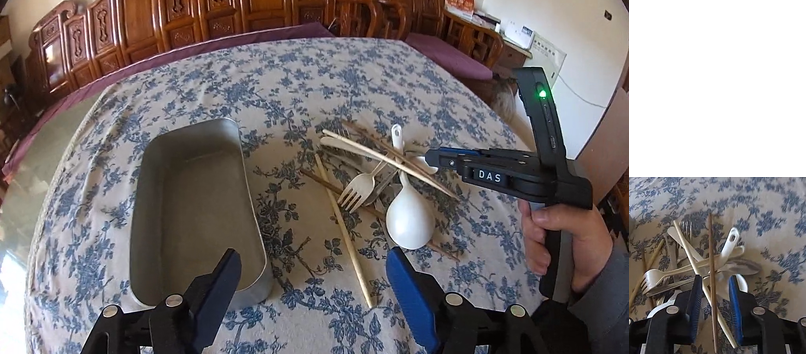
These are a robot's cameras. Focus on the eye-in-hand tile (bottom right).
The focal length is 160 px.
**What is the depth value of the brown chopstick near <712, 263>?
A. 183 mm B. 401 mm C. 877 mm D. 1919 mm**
A.

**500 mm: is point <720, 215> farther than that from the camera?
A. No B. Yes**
A.

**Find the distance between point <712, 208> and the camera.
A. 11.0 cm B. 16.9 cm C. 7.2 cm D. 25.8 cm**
D.

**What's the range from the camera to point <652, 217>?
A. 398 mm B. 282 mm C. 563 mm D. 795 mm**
B.

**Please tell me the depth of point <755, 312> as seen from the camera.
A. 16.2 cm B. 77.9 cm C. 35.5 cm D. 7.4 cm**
D.

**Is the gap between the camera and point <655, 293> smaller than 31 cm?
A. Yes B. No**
A.

